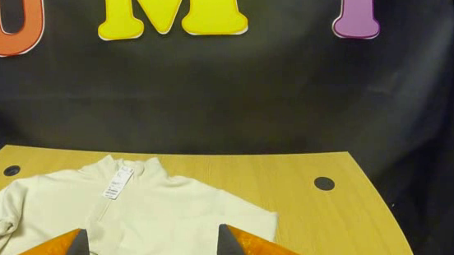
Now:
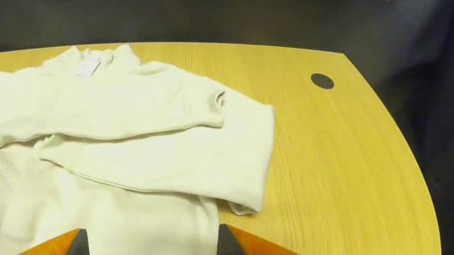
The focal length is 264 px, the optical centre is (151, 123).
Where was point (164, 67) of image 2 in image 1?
[187, 181]
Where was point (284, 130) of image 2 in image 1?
[285, 232]
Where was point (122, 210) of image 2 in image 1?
out of view
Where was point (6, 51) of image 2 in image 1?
[47, 148]
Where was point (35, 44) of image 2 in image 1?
[74, 144]
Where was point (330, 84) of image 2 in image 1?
[331, 185]
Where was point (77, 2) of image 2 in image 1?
[115, 112]
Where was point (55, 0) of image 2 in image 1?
[95, 108]
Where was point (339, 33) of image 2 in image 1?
[342, 134]
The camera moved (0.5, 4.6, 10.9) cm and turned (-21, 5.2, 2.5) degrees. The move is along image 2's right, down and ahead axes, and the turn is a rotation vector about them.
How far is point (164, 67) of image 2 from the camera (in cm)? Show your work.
Match in image 1: (187, 181)
Lens distortion: too large to triangulate
Estimated depth ≈ 52.7 cm
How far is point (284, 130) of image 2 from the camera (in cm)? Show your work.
Match in image 1: (285, 232)
Lens distortion: too large to triangulate
Estimated depth ≈ 40.7 cm
